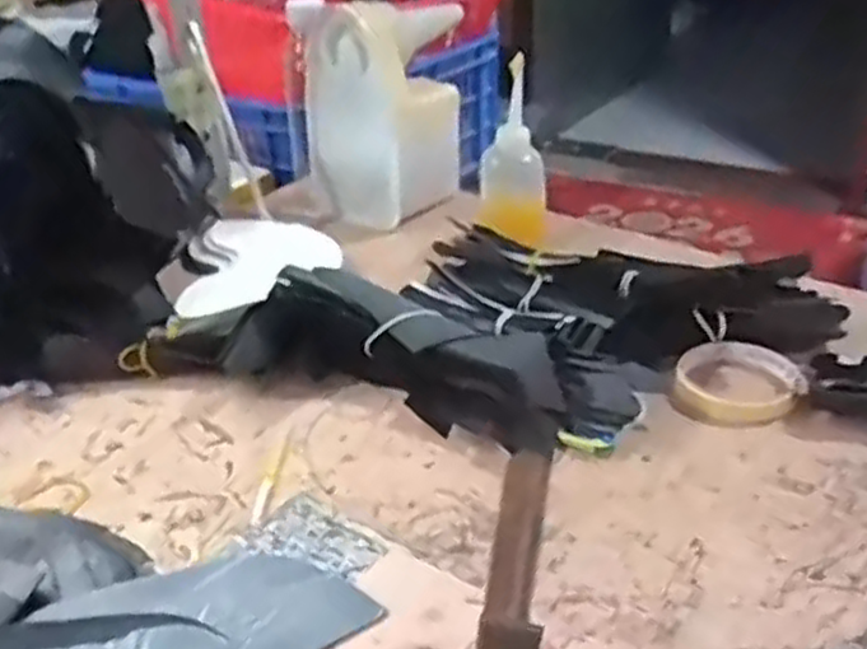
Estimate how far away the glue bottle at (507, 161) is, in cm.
88.4
